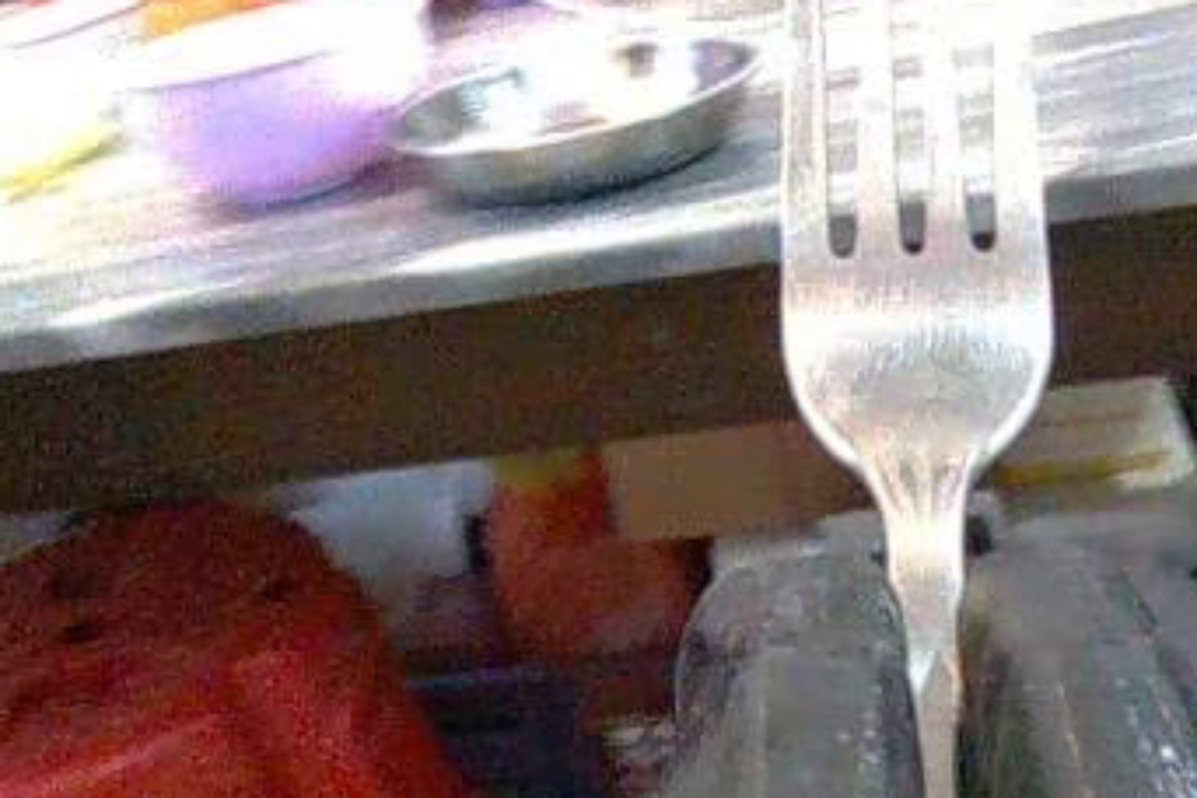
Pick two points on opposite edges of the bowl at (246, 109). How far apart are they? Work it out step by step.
True span: about 12.3 cm
Edge pixels: (134, 132), (426, 74)
Span in pixels = sqrt((426 - 134)^2 + (132 - 74)^2) = 298 px
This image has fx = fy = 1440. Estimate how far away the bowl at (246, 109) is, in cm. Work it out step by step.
Depth = focal length * true span / span in pixels = 1440 * 12.3 / 298 = 59.4 cm
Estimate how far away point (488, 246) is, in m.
0.523
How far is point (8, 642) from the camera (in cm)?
86.6
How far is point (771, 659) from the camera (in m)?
0.078
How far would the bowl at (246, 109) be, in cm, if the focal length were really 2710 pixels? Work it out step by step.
Depth = focal length * true span / span in pixels = 2710 * 12.3 / 298 = 111.9 cm
